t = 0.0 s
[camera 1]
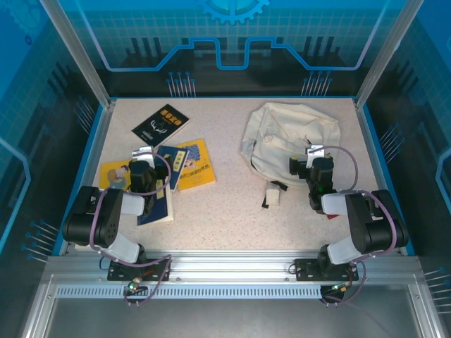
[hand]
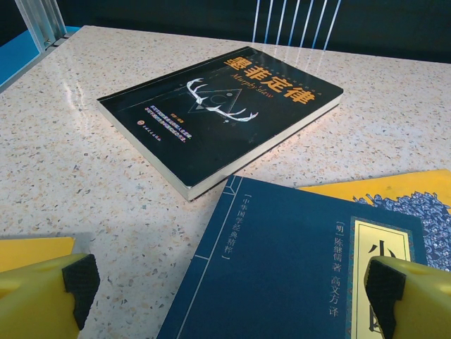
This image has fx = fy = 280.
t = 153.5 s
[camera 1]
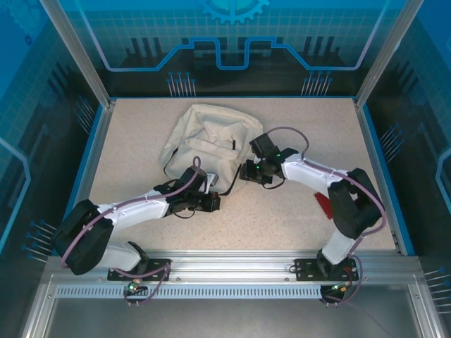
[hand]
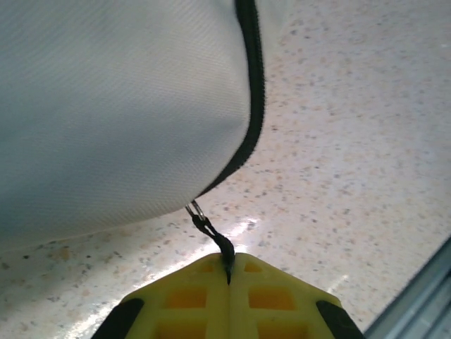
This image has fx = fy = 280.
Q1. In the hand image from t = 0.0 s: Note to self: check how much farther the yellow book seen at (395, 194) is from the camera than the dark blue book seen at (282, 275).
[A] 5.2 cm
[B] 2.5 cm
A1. [A]

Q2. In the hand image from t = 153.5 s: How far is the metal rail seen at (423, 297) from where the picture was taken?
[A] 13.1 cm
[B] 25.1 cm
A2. [B]

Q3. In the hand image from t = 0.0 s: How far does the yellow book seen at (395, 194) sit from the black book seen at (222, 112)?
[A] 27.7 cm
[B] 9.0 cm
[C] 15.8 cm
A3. [C]

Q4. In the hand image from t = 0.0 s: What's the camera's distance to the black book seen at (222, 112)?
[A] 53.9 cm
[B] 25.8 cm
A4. [B]

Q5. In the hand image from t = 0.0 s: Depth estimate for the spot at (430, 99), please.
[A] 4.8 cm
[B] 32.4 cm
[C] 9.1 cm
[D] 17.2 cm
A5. [B]

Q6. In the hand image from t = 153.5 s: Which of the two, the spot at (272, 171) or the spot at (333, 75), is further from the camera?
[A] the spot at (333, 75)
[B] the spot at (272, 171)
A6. [A]

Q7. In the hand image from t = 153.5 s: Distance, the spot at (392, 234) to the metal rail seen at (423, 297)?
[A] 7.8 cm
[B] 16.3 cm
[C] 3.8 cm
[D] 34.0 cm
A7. [A]

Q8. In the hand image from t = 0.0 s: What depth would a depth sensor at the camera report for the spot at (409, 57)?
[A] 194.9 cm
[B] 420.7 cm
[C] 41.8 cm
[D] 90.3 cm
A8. [C]

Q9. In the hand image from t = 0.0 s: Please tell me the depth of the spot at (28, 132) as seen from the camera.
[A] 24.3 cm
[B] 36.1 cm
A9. [A]

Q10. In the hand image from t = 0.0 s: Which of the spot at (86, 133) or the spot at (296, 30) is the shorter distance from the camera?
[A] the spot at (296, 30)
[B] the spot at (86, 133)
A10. [B]

